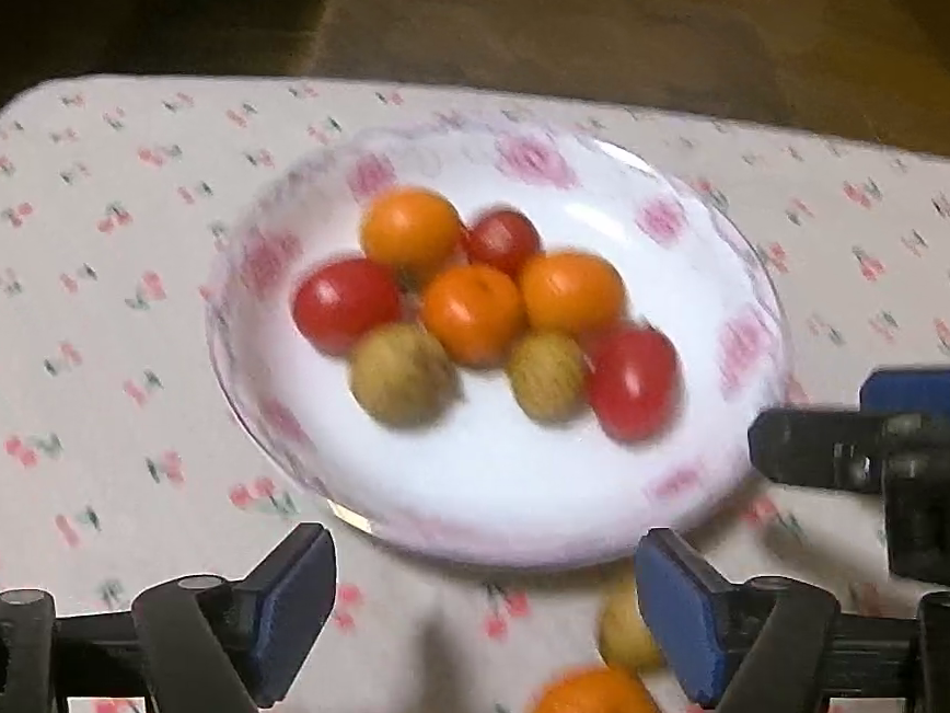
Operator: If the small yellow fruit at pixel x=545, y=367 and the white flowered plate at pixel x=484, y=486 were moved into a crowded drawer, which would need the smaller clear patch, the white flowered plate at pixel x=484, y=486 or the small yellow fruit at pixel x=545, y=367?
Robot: The small yellow fruit
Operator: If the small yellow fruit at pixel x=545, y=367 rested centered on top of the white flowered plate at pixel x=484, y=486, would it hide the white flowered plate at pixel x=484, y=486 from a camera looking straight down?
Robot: No
